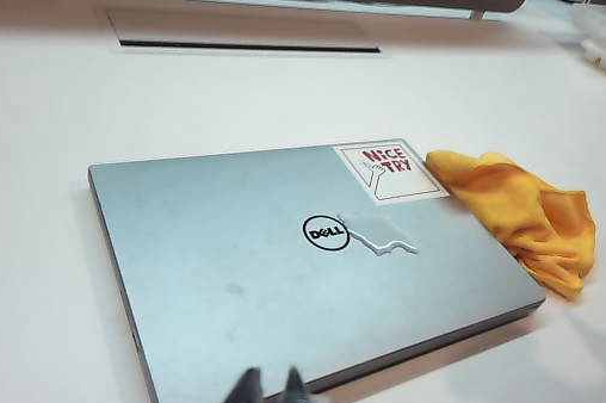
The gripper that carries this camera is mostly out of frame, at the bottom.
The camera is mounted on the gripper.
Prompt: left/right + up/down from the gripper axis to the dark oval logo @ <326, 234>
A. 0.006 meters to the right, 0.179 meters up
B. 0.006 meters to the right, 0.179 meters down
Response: B

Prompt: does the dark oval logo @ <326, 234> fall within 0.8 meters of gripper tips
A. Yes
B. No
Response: A

